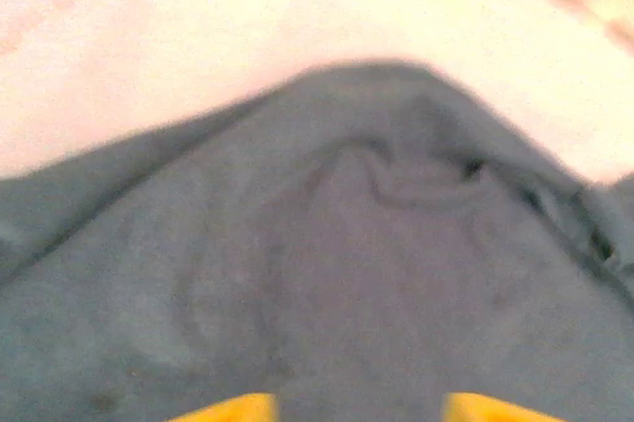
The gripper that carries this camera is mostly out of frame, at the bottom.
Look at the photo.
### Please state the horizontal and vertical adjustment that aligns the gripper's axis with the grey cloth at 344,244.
1 cm to the left / 5 cm down.

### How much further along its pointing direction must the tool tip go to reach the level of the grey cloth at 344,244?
~17 cm.

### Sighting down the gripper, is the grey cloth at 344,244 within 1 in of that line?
No.

